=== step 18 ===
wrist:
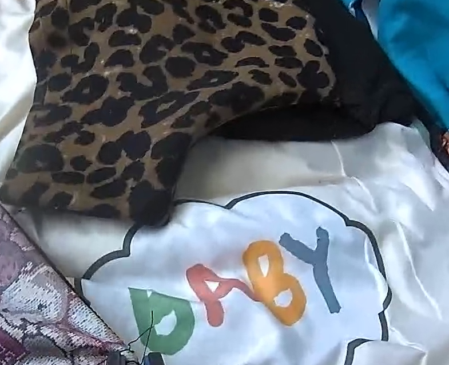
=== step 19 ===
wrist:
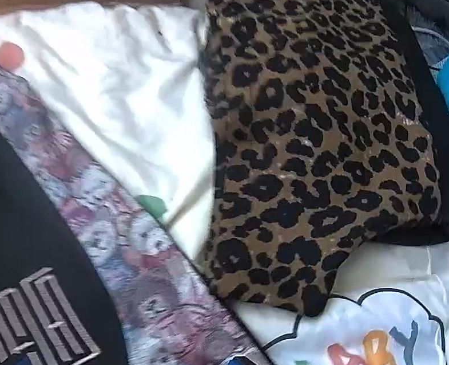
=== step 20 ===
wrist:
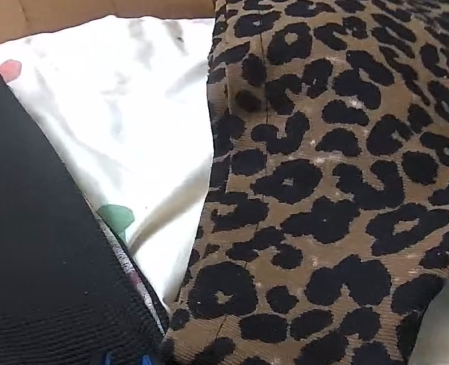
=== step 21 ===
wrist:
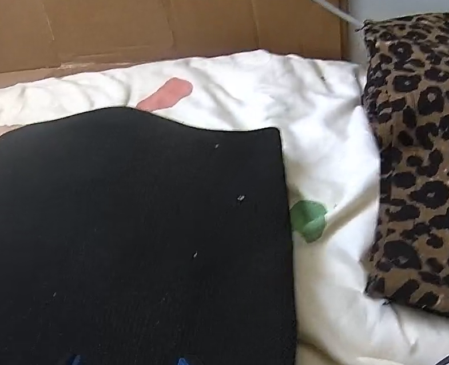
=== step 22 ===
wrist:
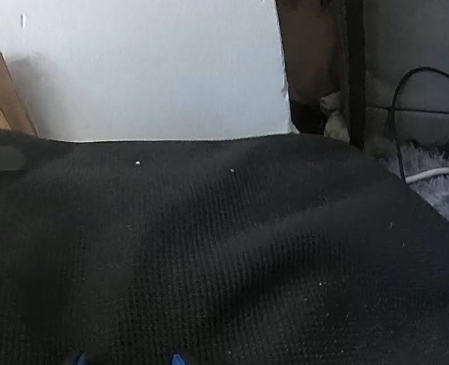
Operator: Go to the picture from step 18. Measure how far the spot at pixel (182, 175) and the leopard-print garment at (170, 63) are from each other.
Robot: 7.0 centimetres
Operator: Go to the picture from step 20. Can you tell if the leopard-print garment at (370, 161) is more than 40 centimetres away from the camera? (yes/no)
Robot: no
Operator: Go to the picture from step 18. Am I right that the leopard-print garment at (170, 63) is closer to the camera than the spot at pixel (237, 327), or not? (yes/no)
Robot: no
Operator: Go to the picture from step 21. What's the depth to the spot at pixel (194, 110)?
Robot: 43.2 centimetres
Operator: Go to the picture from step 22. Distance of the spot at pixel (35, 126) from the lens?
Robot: 31.3 centimetres
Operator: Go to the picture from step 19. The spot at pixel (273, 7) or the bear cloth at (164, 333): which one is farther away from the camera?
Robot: the spot at pixel (273, 7)
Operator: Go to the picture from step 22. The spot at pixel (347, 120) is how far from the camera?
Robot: 51.5 centimetres
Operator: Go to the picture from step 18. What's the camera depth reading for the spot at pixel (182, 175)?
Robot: 24.6 centimetres
